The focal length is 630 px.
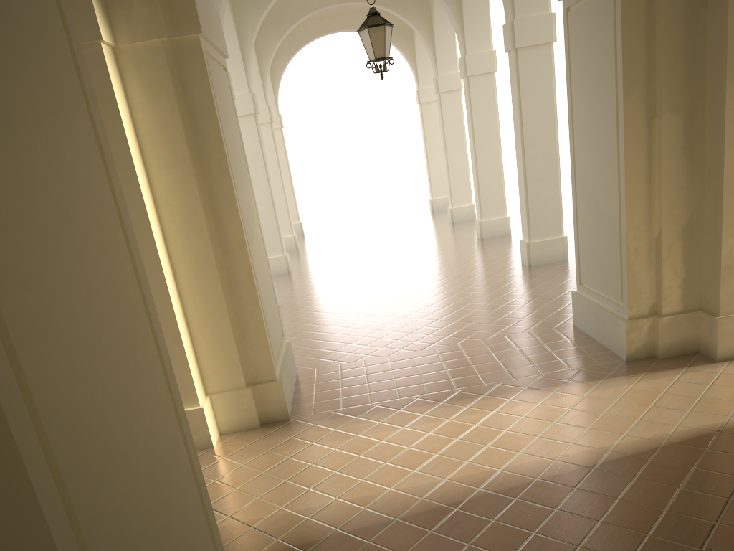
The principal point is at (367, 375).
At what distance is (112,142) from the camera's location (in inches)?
204

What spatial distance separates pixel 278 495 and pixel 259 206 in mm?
10784

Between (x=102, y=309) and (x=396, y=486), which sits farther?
(x=396, y=486)

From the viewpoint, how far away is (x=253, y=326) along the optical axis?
6155 mm

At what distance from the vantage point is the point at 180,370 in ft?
19.2

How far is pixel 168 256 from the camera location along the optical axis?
5780 millimetres

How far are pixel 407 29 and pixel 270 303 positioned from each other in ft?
56.3

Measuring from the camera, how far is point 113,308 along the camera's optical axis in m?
2.42

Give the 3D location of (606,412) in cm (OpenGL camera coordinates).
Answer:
(207, -32, -543)

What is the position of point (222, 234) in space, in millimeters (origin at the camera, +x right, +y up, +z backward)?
(-1346, 1311, -5851)

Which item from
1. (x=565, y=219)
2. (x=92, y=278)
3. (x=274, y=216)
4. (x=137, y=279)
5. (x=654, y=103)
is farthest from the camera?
(x=565, y=219)

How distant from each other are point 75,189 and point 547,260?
33.3ft

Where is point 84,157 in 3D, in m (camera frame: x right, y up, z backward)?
(-1.08, 0.83, -2.39)

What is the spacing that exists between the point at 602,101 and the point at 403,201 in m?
22.3

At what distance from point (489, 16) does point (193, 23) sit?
33.5ft

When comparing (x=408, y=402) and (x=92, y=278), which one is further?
(x=408, y=402)

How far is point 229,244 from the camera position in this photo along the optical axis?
5883 millimetres

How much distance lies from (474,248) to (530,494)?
10321 millimetres

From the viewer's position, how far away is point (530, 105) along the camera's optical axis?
1048 centimetres

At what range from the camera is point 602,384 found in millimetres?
5997

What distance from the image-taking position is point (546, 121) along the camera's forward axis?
10.6m

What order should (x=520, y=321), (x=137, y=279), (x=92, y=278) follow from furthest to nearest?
1. (x=520, y=321)
2. (x=137, y=279)
3. (x=92, y=278)

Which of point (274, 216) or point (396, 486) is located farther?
point (274, 216)
